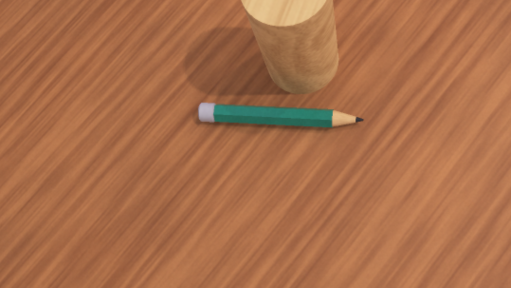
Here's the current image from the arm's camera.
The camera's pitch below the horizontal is 69 degrees.
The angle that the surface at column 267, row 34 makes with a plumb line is 0 degrees.
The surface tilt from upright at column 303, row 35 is 0 degrees.
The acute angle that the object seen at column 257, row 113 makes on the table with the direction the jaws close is 6 degrees.
